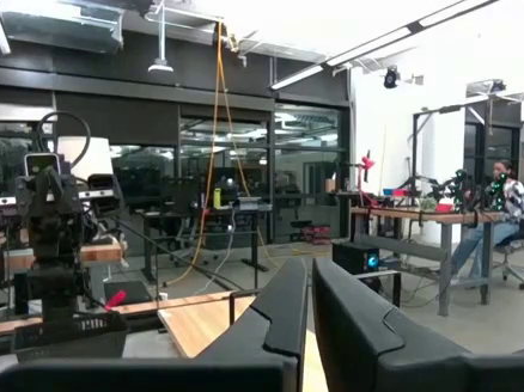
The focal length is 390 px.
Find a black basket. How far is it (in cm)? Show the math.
Position in the image: (89, 335)
Opposite edges: (13, 339), (125, 334)
Size in the image = √((125 − 13)² + (339 − 334)²) = 112 px
Actual size ≈ 17.5 cm
Depth = focal length × actual size ÷ size in the image = 390 × 17.5 ÷ 112 = 60.9 cm
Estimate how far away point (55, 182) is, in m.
0.501
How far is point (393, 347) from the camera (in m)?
0.061
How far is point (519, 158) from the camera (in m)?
5.357
